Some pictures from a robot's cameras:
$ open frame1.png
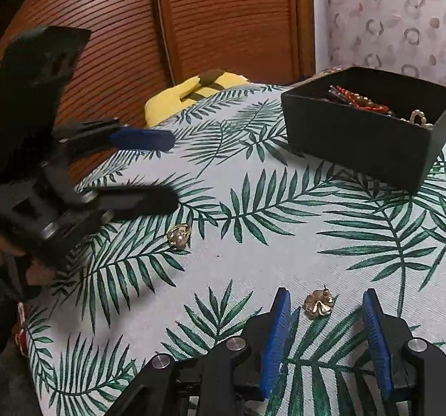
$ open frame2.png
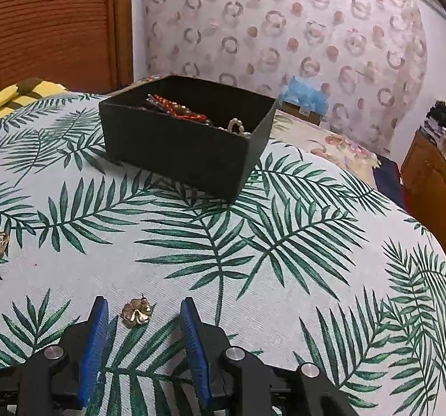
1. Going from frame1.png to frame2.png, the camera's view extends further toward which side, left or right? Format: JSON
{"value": "right"}
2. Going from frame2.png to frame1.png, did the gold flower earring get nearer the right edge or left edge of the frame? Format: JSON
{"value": "right edge"}
